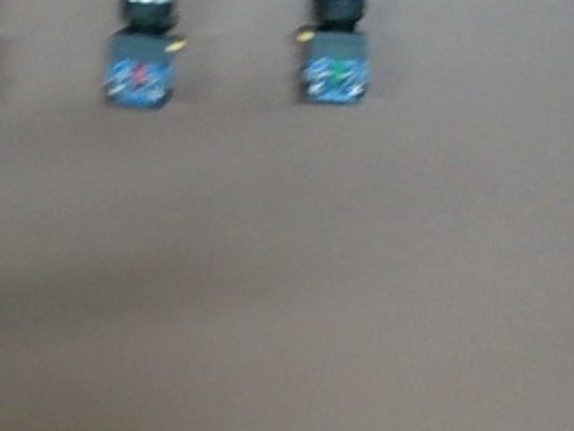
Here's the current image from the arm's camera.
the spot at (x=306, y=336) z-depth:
54.4 centimetres.
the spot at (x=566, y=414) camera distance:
56.5 centimetres.
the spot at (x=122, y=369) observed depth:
54.4 centimetres.
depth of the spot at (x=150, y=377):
54.7 centimetres.
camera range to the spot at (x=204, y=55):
49.8 centimetres.
